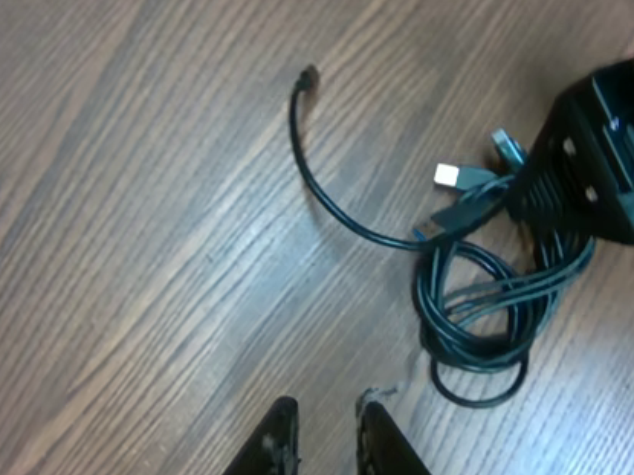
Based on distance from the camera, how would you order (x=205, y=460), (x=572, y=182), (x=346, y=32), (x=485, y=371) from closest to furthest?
(x=572, y=182), (x=485, y=371), (x=205, y=460), (x=346, y=32)

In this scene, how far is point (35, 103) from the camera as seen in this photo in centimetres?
33.0

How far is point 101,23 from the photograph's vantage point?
0.34m

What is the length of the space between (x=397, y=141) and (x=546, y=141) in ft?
0.42

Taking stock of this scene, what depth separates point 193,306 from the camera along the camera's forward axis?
313mm

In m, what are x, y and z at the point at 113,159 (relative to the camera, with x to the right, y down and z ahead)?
(-0.130, -0.050, 0.325)

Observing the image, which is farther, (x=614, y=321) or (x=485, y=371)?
(x=614, y=321)

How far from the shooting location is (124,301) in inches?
12.33

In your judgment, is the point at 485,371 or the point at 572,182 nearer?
the point at 572,182

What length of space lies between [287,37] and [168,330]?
0.680 ft

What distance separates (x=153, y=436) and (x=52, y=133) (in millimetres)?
203

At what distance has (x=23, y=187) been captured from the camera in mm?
322

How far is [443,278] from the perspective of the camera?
29.6cm

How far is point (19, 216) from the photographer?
320 mm

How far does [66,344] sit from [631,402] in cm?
35.9

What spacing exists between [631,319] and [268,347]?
23.6 cm

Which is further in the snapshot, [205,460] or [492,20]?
[492,20]

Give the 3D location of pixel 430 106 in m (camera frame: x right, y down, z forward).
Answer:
(0.076, -0.088, 0.331)

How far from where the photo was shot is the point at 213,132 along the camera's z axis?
328mm

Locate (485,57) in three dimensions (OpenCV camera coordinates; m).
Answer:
(0.115, -0.123, 0.336)

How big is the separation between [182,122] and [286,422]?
0.915ft

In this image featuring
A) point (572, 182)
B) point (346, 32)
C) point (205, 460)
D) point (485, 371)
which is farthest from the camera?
point (346, 32)

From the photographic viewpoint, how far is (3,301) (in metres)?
0.31
